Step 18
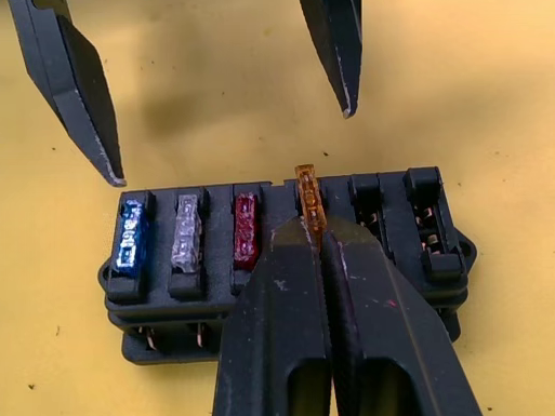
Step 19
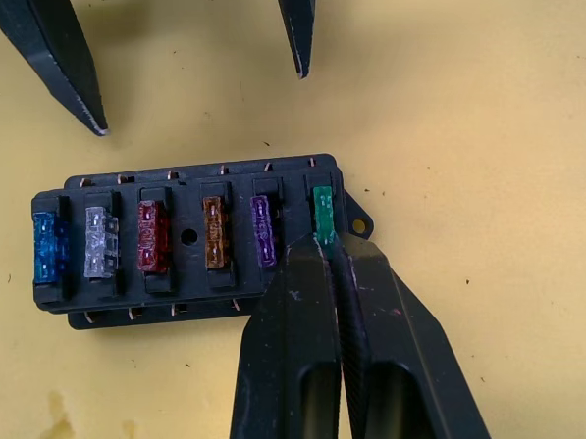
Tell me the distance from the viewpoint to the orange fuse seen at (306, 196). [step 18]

108mm

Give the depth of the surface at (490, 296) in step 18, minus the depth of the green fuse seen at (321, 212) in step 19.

21mm

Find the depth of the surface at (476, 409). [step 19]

57mm

